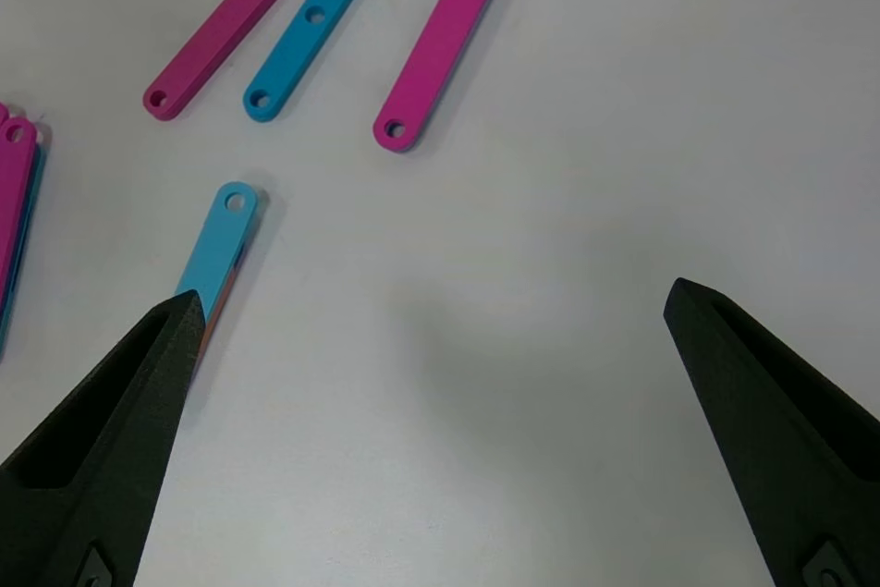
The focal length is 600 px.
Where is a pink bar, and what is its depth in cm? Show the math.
Pixel: (410, 102)
Edge pixels: (410, 53), (451, 74)
Size in pixels = sqrt((451 - 410)^2 + (74 - 53)^2) = 46 px
Physical size ≈ 2.2 cm
Distance from the camera = focal length * physical size / size in pixels = 600 * 2.2 / 46 = 28.7 cm
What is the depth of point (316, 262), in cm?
27.8
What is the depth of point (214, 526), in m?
0.263
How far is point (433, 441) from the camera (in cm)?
25.6
